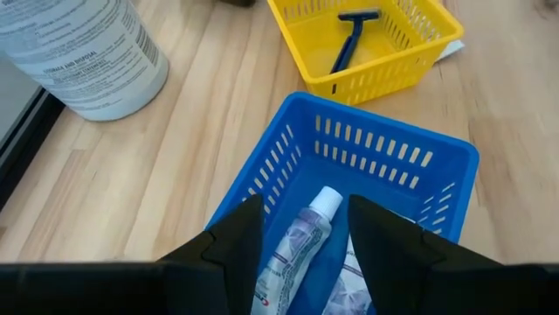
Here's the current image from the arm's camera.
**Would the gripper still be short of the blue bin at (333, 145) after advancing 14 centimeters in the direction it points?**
No.

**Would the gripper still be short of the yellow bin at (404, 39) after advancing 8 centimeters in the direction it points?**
Yes.

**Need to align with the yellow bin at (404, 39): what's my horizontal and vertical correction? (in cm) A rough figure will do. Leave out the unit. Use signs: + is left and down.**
-9, -7

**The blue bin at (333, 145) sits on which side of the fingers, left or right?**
right

